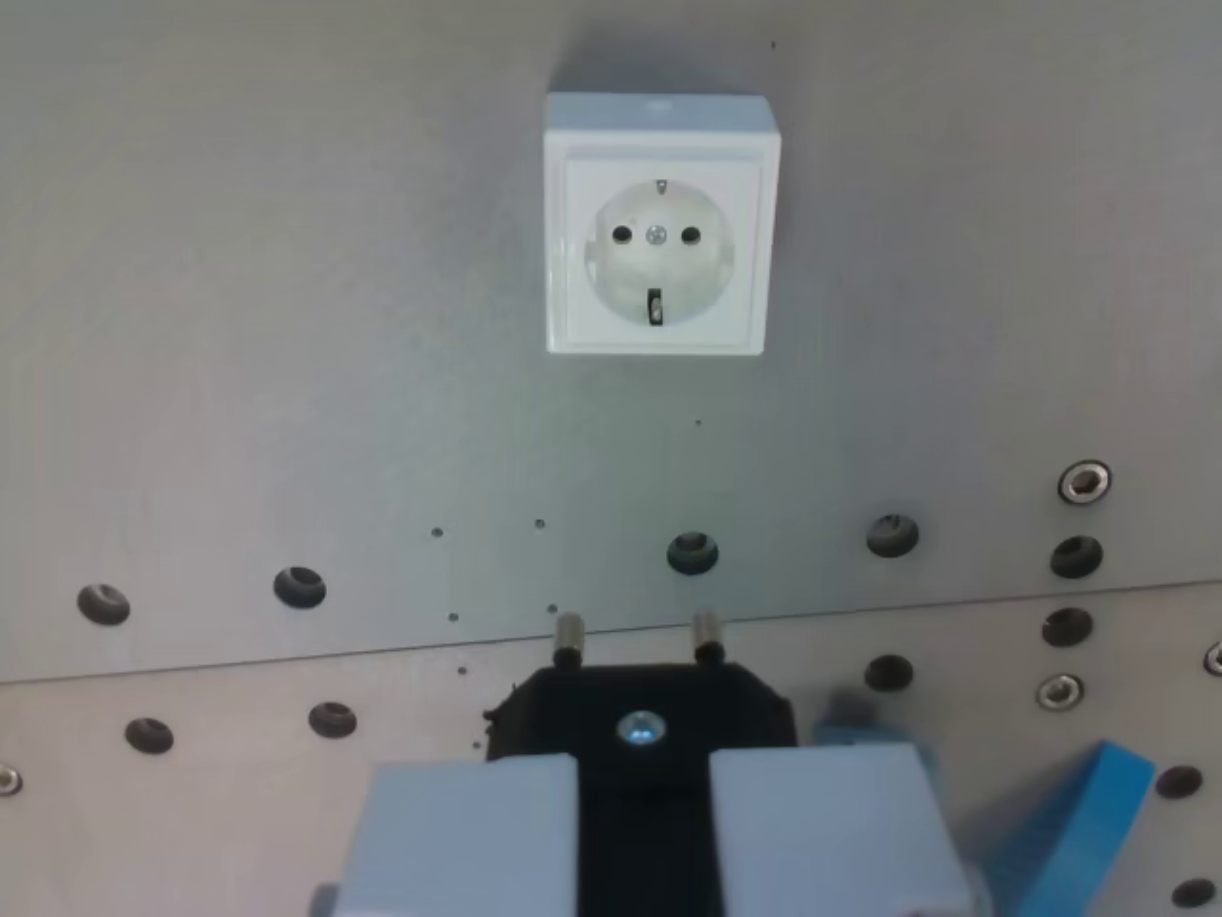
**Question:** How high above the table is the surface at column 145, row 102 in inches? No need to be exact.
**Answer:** roughly 0 inches

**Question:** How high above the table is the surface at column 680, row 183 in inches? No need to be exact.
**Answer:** roughly 2 inches

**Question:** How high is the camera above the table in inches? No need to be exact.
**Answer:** roughly 14 inches

